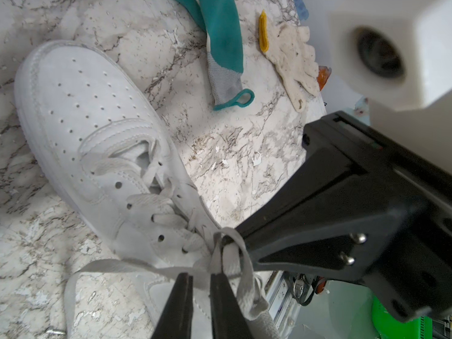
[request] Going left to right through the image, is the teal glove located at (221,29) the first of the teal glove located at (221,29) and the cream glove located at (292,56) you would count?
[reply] yes
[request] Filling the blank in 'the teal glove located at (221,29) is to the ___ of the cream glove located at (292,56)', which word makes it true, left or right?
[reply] left
